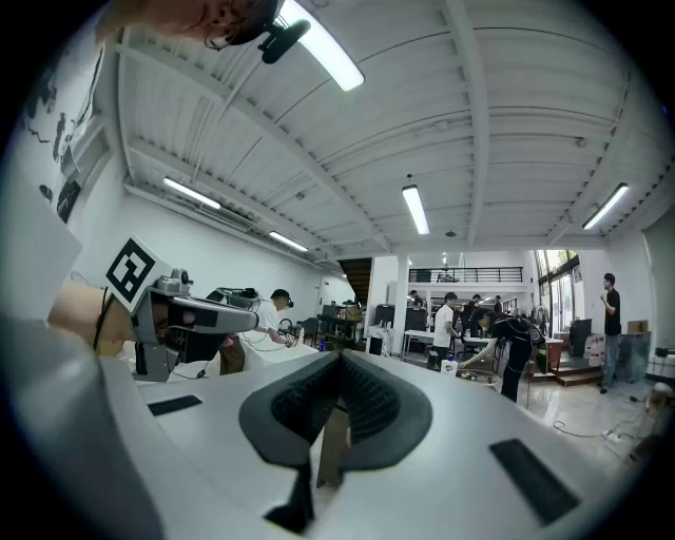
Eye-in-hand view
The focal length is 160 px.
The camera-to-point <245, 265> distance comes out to 4.61 meters.
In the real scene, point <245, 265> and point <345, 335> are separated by 3.73 meters, point to point.
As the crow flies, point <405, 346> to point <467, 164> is 3.81 meters.
